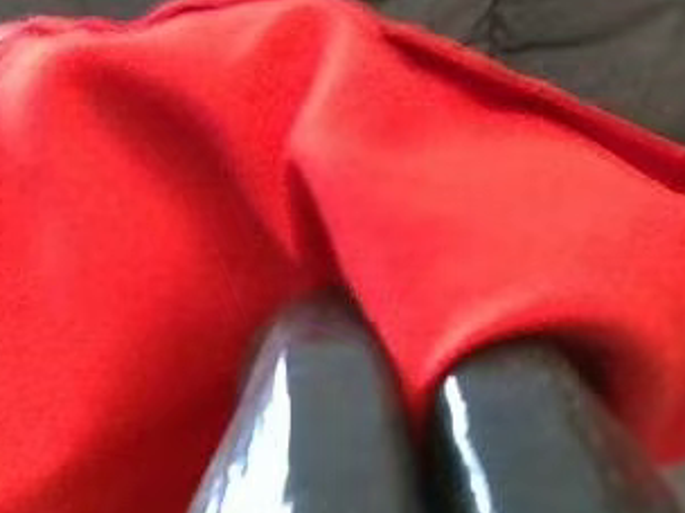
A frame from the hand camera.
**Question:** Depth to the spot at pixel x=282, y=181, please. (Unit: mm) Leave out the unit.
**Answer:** 98

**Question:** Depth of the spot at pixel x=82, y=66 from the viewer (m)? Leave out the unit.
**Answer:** 0.105

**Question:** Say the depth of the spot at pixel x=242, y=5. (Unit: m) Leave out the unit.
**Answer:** 0.108

